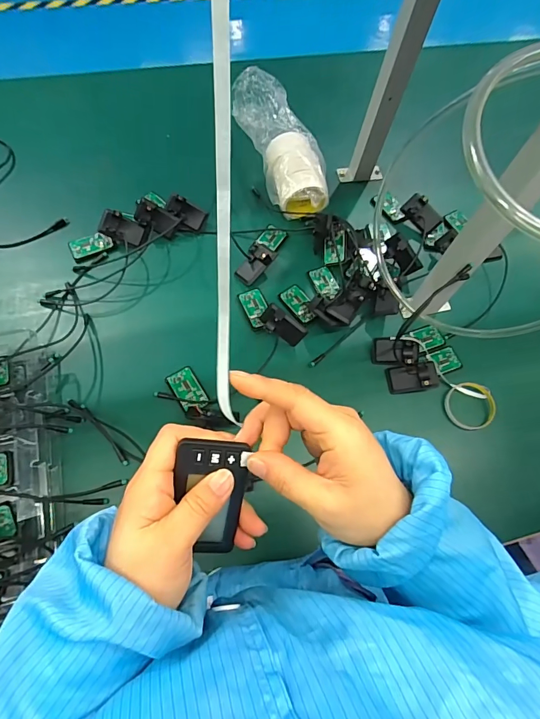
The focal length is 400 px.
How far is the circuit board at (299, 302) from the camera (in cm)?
73.7
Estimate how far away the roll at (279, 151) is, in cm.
83.8
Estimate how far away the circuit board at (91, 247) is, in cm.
75.5
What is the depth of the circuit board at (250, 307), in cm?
72.7
